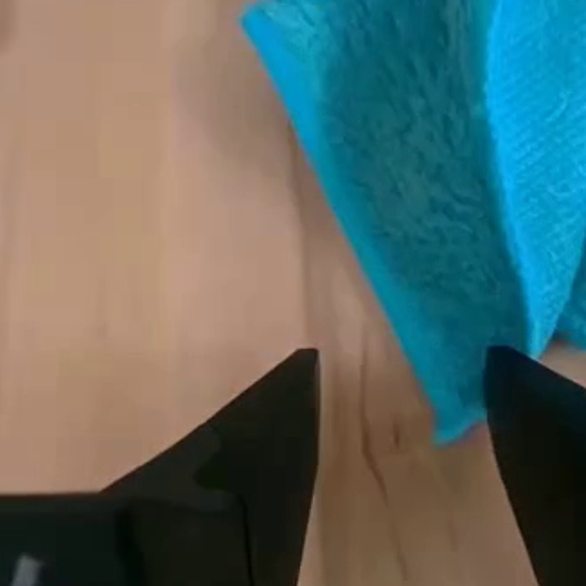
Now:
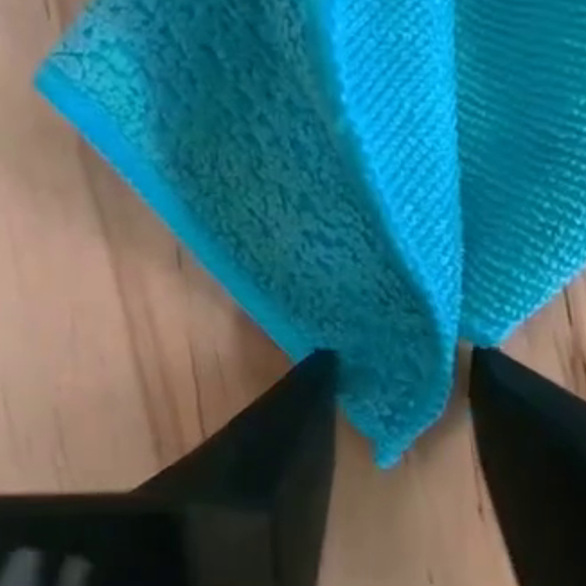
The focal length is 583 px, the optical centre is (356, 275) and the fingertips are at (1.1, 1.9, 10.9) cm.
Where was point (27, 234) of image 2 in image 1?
[227, 204]
